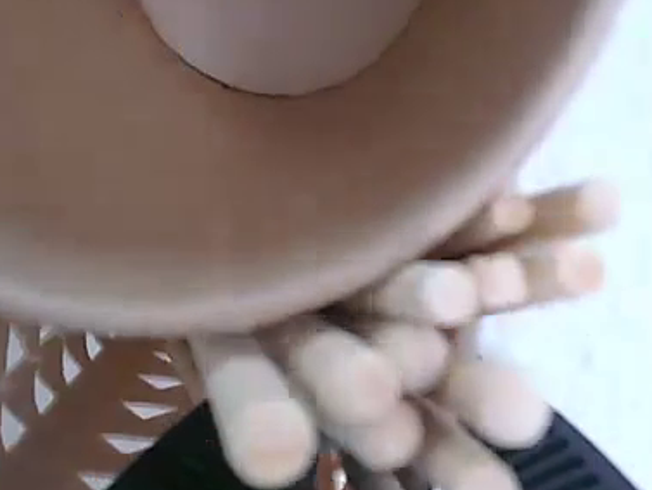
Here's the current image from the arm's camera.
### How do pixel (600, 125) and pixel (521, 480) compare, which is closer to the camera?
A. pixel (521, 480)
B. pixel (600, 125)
A. pixel (521, 480)

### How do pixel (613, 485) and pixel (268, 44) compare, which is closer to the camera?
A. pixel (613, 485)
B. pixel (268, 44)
A. pixel (613, 485)

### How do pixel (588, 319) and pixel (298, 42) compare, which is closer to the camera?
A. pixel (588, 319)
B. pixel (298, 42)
B. pixel (298, 42)

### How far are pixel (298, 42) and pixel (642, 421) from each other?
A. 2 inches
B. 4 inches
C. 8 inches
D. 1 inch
C. 8 inches

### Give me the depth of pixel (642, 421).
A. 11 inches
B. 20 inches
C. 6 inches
A. 11 inches

